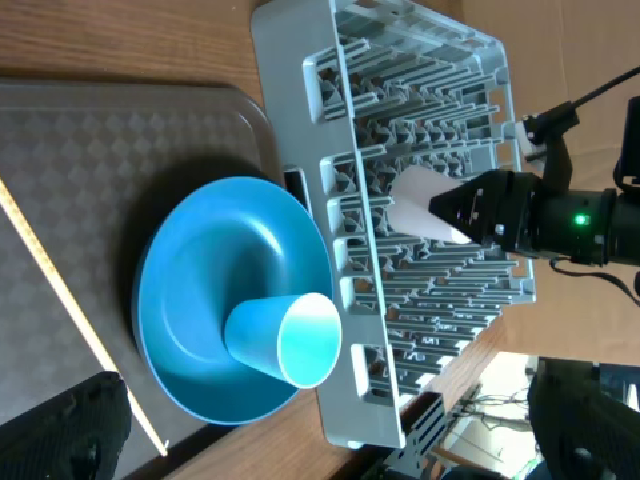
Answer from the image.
What's the distance from my viewpoint to pixel [319, 70]?
40.2 cm
depth of pixel [271, 163]
43.9 cm
How far is pixel [279, 383] from me, looking through this camera?
39.1 cm
Estimate depth: pixel [531, 50].
80.0 cm
Between pixel [580, 62] and pixel [276, 275], what's closest to the camera?
Pixel [276, 275]
What's the depth of pixel [50, 222] in this frame?
29.2 cm
